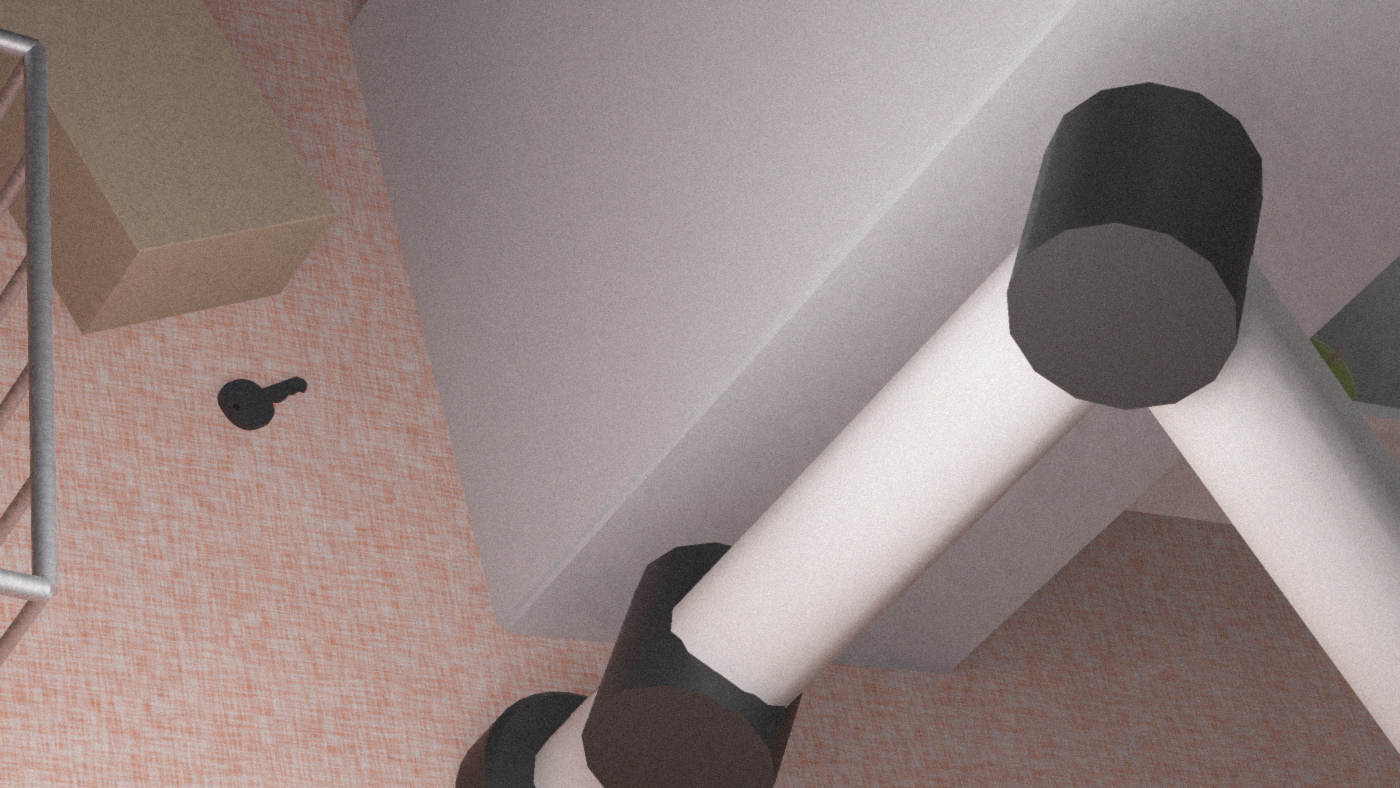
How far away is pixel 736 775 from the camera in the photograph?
1.360 m

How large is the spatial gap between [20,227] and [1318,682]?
77.6 cm

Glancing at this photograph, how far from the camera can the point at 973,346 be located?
1.222m

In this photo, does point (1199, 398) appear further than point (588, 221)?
No

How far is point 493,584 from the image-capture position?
1.539m

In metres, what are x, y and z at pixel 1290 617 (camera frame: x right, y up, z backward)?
(0.336, -0.127, -1.866)

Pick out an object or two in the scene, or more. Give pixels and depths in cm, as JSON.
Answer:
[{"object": "key", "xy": [255, 401], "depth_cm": 152.9}]

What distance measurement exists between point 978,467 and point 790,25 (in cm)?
24.7

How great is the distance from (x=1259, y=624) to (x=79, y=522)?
720 millimetres

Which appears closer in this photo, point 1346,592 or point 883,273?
point 1346,592

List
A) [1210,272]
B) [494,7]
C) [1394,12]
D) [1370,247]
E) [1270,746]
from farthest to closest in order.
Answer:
[1270,746]
[494,7]
[1370,247]
[1394,12]
[1210,272]

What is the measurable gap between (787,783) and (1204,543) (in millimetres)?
395

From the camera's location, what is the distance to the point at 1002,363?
121.4cm

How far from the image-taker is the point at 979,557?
5.204 feet

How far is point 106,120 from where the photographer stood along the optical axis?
1.498 meters

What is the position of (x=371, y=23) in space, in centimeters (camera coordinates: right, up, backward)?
(-17.1, 19.3, -170.8)

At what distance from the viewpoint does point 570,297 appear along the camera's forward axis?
1.513 m

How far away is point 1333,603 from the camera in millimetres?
1227
